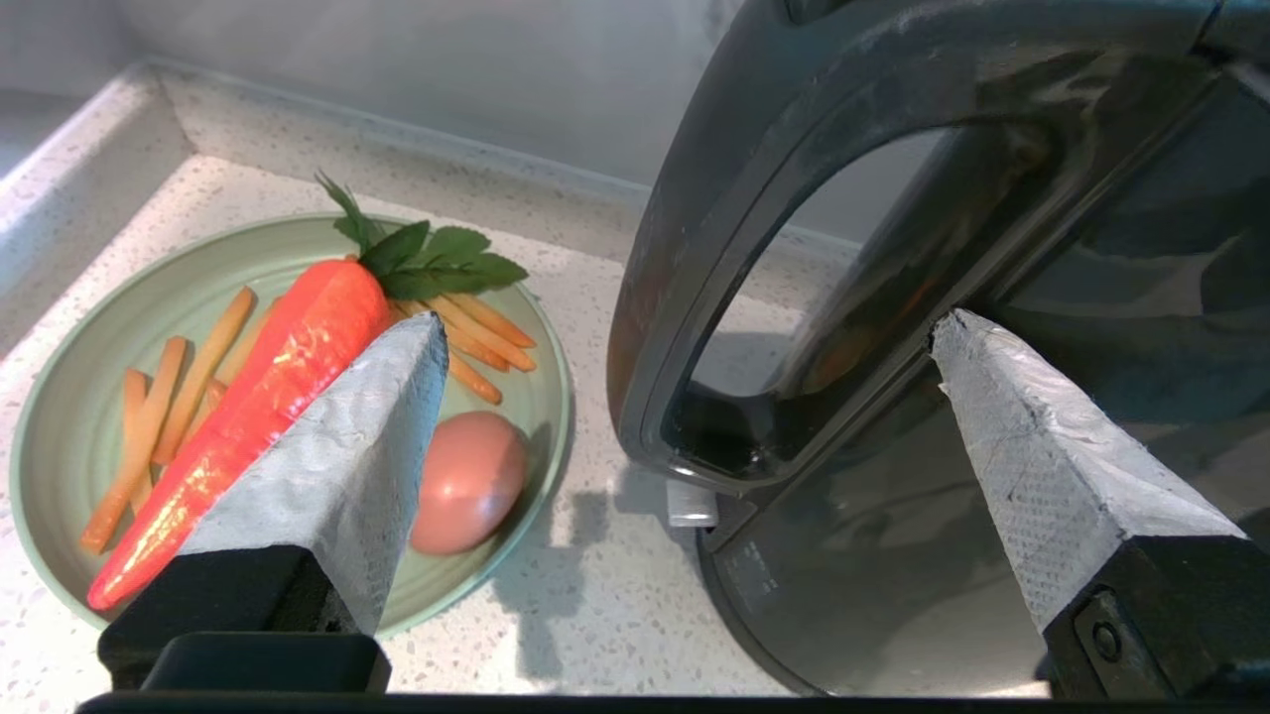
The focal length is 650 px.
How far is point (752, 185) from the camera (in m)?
0.095
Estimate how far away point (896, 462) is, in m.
0.159
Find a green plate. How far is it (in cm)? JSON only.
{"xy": [90, 336], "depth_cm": 26.5}
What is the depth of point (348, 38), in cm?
29.6
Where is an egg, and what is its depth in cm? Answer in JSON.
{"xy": [466, 481], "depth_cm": 24.2}
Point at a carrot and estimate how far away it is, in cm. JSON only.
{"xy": [288, 366], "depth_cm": 24.7}
